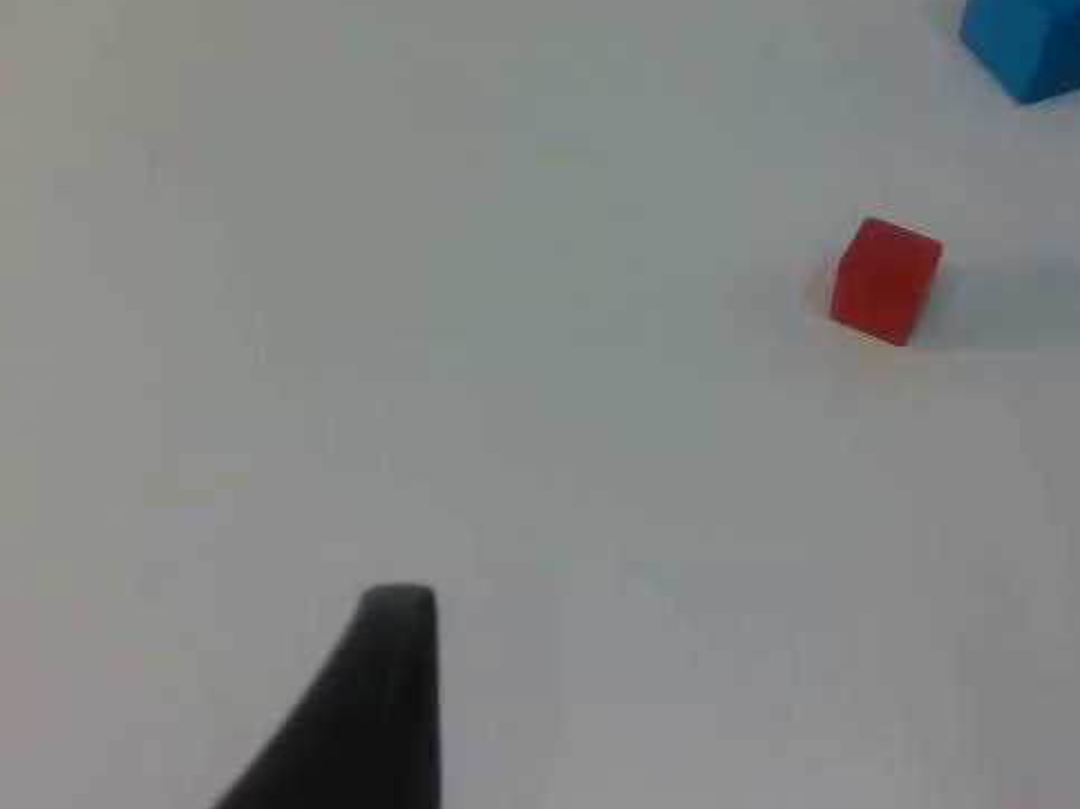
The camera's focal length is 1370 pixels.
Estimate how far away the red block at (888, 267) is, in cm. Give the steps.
Actual span ≈ 4.1 cm
Opposite edges: (862, 334), (904, 228)
Apparent span = √((904 − 862)² + (334 − 228)²) = 114 px
Distance = focal length × actual span ÷ apparent span = 1370 × 4.1 ÷ 114 = 49.3 cm
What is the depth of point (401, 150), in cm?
57.4
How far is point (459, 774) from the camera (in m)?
0.402
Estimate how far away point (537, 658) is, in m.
0.423
